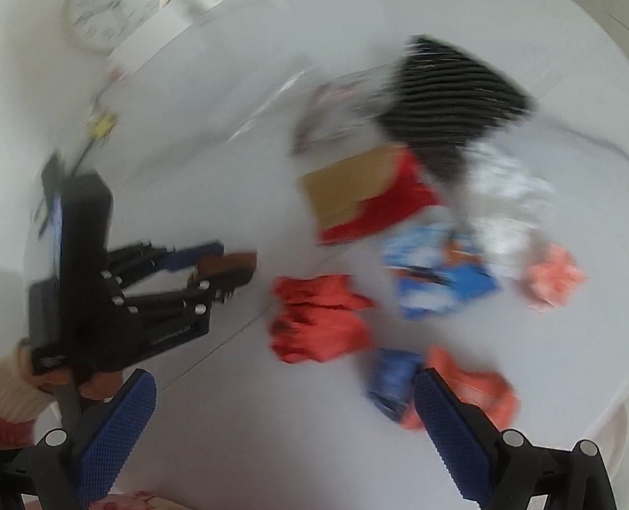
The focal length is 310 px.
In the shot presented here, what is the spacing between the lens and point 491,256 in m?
0.191

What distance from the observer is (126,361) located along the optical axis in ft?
0.521

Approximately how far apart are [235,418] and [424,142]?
10.72 inches

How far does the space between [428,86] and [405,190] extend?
0.097 metres

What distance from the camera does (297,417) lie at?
8.55 inches

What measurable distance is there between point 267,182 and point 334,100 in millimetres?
105

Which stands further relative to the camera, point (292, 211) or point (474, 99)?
point (292, 211)

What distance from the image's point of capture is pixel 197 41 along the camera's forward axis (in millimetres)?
493

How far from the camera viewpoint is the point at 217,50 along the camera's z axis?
44.2cm

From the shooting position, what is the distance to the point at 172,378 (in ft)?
0.869

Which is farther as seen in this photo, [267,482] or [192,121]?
[192,121]

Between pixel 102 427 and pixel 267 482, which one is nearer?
pixel 102 427

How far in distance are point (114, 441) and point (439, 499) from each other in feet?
0.708

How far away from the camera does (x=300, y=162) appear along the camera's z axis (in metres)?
0.293

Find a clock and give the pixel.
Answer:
(114, 5)

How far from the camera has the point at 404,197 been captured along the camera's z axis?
0.229 meters

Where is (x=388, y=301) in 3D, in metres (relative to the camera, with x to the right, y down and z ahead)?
(0.055, 0.034, 0.225)

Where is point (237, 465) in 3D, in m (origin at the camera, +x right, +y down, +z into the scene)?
(-0.062, 0.178, 0.217)

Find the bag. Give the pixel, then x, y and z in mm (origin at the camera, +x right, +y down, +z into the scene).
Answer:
[233,264], at (-68, 7, 260)
